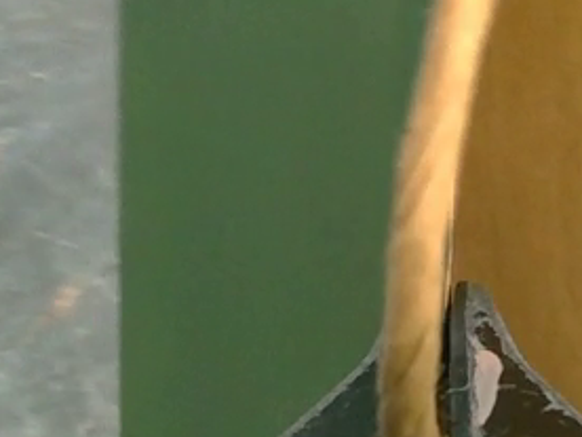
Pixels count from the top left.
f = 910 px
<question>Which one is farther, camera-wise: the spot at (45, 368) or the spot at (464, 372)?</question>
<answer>That would be the spot at (45, 368).</answer>
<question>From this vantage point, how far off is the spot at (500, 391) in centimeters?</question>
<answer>9.3 cm.</answer>
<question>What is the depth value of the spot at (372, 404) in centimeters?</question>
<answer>It's roughly 9.2 cm from the lens.</answer>
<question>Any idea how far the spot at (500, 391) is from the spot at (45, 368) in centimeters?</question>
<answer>Roughly 48.1 cm.</answer>
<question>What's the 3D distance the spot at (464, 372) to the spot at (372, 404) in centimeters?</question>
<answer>Roughly 1.3 cm in a straight line.</answer>
